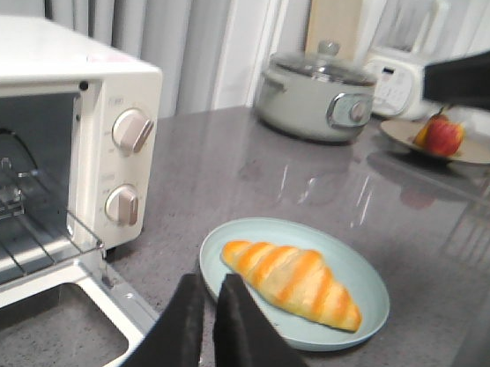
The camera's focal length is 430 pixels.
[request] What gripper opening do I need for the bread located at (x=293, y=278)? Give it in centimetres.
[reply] About 6.7 centimetres.
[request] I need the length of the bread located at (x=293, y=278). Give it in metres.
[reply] Looks like 0.145 metres.
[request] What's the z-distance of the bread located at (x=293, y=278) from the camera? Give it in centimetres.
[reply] Its depth is about 42.8 centimetres.
